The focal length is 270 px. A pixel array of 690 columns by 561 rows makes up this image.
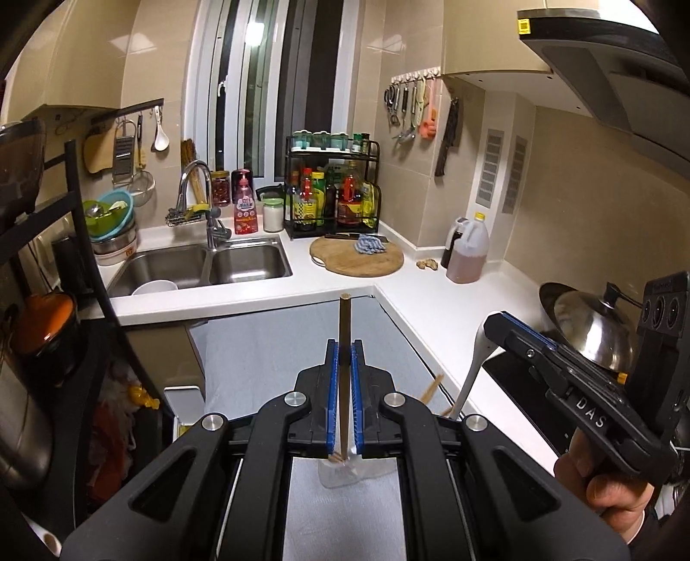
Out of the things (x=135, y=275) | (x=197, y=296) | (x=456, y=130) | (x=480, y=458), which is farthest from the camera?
(x=135, y=275)

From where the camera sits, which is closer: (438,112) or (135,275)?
(438,112)

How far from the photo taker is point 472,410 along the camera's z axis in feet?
1.449

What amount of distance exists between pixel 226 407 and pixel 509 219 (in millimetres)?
1085

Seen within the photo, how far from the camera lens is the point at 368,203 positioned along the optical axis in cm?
113.9

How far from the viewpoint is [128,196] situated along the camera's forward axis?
782 mm

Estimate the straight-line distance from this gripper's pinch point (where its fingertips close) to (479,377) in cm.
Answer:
51.8

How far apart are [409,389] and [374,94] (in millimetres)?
1217

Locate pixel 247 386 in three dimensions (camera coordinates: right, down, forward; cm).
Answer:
(-21.1, 22.9, 51.1)

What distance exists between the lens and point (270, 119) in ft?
3.368

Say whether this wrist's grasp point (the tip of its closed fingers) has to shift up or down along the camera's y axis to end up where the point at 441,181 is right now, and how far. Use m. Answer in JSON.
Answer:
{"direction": "up", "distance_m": 0.382}

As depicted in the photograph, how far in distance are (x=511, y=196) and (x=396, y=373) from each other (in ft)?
2.493

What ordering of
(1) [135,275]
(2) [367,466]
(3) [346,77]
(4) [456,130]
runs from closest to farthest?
(2) [367,466]
(4) [456,130]
(1) [135,275]
(3) [346,77]

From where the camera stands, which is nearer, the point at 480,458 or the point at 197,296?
the point at 480,458

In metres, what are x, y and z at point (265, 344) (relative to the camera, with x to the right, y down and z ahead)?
(-0.199, 0.159, 0.626)

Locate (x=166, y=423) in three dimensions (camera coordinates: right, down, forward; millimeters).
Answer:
(-661, 533, 707)

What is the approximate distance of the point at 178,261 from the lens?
3.185 feet

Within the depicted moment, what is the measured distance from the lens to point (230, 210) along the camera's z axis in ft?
3.556

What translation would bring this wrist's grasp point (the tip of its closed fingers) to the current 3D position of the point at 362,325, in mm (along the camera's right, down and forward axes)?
(47, 88, 583)

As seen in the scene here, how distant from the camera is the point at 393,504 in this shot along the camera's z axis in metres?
0.318

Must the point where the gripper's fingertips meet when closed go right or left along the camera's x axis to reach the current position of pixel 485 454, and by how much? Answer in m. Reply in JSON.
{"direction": "right", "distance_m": 0.037}

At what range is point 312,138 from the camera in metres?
0.949

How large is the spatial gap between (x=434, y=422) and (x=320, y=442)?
0.034 metres

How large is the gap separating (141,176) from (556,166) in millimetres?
1649

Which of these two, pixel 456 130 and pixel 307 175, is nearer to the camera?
pixel 456 130

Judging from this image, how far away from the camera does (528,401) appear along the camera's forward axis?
435 millimetres

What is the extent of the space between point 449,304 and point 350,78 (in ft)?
3.644
